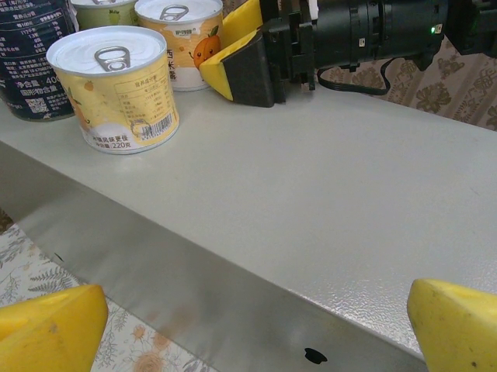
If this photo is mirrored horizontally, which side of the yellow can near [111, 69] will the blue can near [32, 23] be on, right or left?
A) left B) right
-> B
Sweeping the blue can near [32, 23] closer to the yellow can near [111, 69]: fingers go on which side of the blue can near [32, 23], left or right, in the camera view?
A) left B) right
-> A
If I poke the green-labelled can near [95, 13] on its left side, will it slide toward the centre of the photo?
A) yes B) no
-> A
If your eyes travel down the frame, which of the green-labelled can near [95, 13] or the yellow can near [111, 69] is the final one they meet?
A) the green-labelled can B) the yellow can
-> B
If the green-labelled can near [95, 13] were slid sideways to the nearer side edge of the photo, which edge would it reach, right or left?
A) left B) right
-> A
